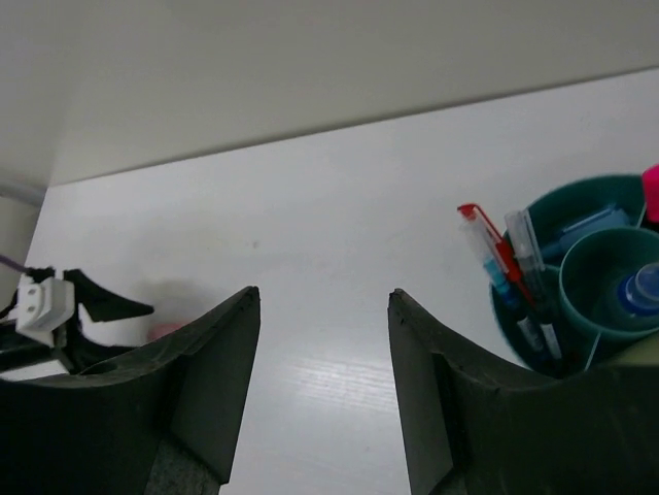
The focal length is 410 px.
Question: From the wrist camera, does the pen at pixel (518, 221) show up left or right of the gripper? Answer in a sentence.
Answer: Compared with the jaws, the pen at pixel (518, 221) is off to the right.

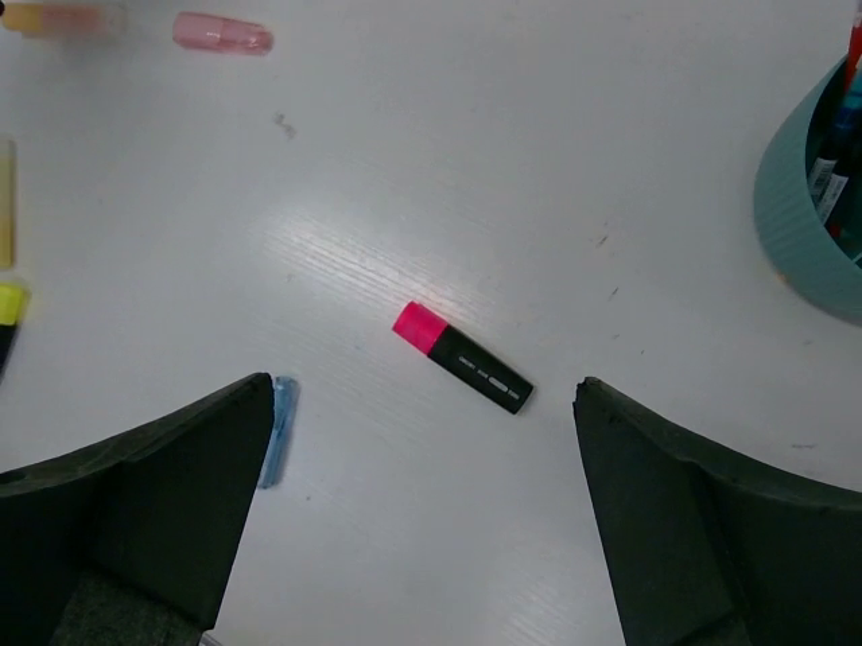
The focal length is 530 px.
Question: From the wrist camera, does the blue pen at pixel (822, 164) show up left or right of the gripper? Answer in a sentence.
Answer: Compared with the jaws, the blue pen at pixel (822, 164) is off to the right.

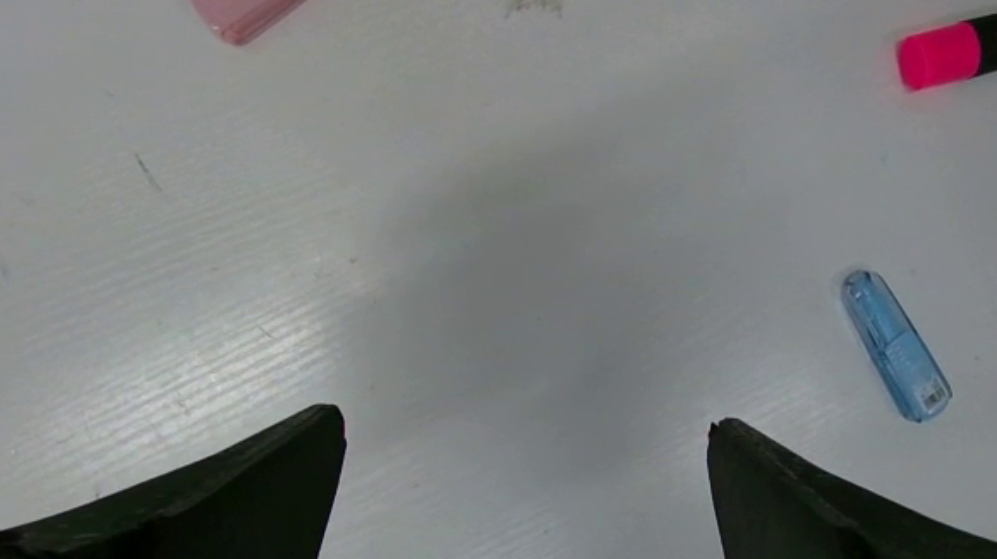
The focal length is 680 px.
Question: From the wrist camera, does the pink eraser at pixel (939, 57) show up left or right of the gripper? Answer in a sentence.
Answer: Compared with the jaws, the pink eraser at pixel (939, 57) is off to the right.

